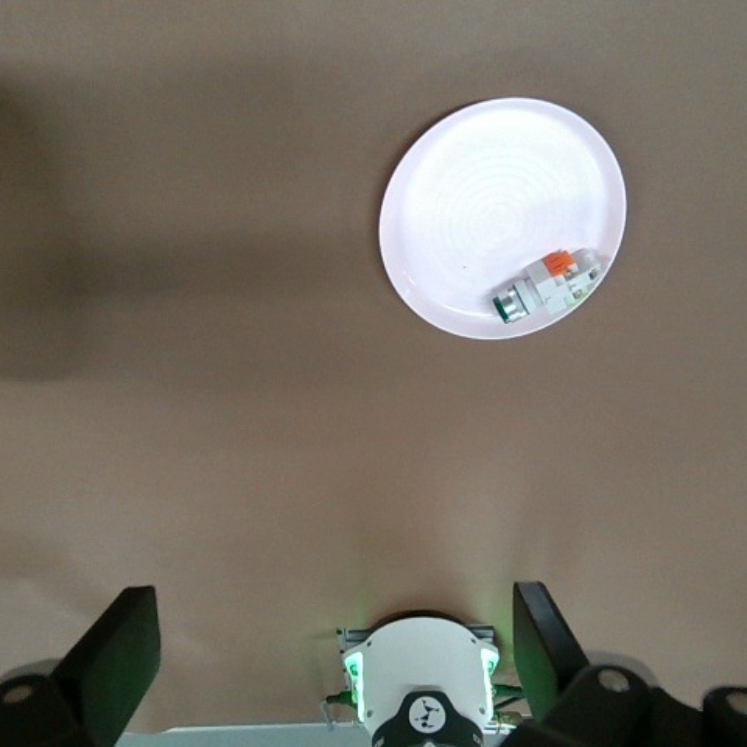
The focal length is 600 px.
Q: how much to move the arm left or right and up or down so it lines up with the plate located at 512,182
Reply in plain English.
A: Adjust 116 mm to the right and 169 mm up.
Q: what is distance of the plate located at 512,182 to the camera
Reply in plain English.
A: The plate located at 512,182 sits about 447 mm away.
